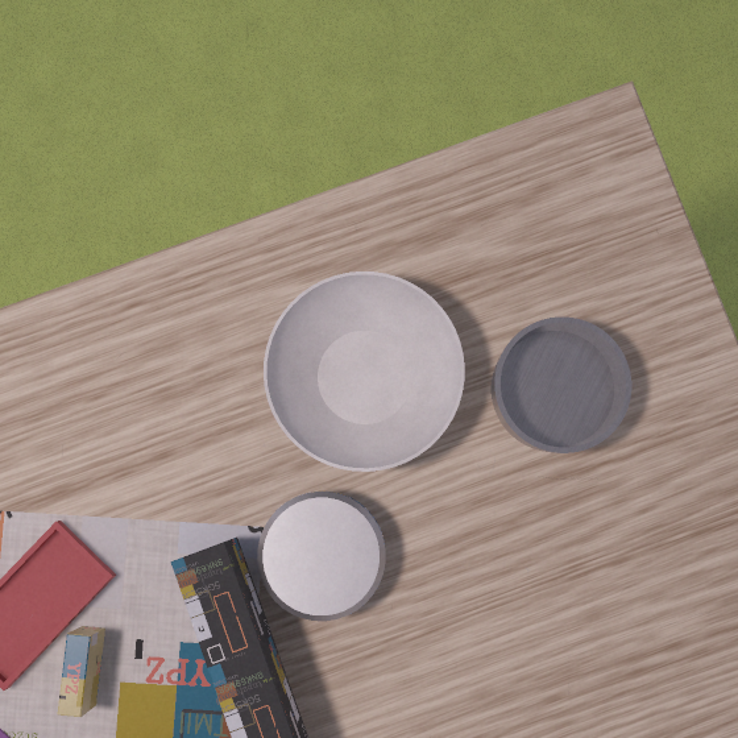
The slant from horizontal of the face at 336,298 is 56°.
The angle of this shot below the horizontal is 84°.
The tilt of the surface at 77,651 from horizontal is 0°.
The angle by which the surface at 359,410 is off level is 0°.
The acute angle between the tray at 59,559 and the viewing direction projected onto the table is 46°.
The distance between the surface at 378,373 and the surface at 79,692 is 288 mm.
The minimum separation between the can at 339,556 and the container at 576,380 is 108 mm.
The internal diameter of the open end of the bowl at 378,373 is 128 mm.
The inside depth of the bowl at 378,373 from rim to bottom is 45 mm.
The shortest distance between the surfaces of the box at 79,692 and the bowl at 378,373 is 181 mm.
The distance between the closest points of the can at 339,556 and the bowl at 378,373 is 21 mm.
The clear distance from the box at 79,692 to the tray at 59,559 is 7 mm.
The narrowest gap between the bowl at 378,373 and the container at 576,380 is 23 mm.
